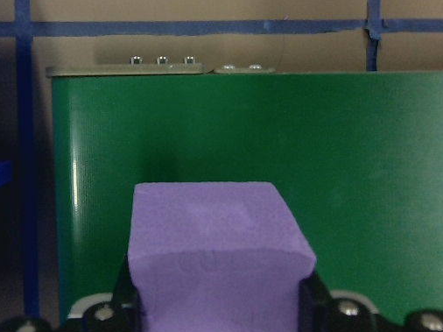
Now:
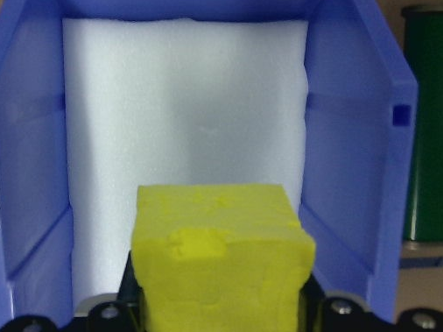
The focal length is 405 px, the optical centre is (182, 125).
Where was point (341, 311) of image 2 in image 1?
on the gripper
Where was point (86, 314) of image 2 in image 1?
on the gripper
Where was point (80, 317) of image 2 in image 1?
on the gripper
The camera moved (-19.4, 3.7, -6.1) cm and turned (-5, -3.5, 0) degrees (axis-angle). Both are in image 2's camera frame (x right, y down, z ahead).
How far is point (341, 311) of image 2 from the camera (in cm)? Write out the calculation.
Same point in image 1: it moves with the camera, so can't triangulate
Depth ~ 11.0 cm
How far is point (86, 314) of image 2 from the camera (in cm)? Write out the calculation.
Same point in image 1: it moves with the camera, so can't triangulate
Depth ~ 11.1 cm
